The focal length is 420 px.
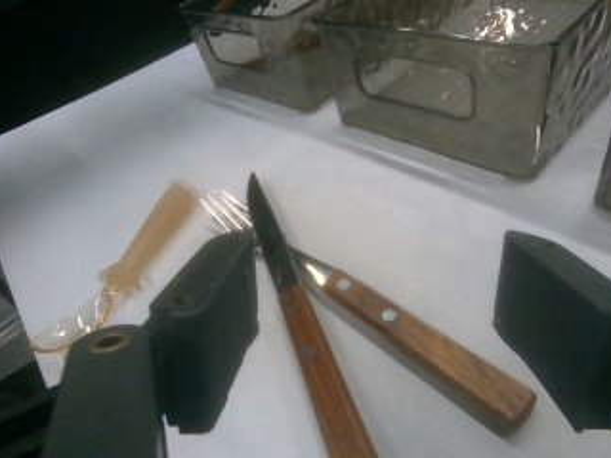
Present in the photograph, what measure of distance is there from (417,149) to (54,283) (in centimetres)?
24.1

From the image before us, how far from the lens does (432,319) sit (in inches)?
7.02

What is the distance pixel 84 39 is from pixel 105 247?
68.0cm

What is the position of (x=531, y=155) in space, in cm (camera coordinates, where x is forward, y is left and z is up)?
(20.8, -11.9, 3.9)

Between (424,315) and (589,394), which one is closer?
(589,394)

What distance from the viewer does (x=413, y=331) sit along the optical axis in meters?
0.164

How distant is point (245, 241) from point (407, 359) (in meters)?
0.107

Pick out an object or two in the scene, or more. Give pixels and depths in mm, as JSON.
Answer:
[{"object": "knife", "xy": [304, 323], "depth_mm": 181}]

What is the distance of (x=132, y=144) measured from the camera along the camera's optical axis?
0.377 metres

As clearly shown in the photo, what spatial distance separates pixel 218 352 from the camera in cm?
7.4

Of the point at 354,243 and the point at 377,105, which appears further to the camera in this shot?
the point at 377,105

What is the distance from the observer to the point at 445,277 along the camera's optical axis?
19.2 centimetres

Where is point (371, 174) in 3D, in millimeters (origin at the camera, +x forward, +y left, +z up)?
(261, -42, 34)

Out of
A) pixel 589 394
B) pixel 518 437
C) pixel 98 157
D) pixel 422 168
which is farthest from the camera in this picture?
pixel 98 157

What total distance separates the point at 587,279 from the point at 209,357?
0.225 ft

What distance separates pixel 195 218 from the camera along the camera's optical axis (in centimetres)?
27.7

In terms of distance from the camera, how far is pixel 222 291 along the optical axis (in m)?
0.076

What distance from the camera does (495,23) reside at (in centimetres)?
36.6
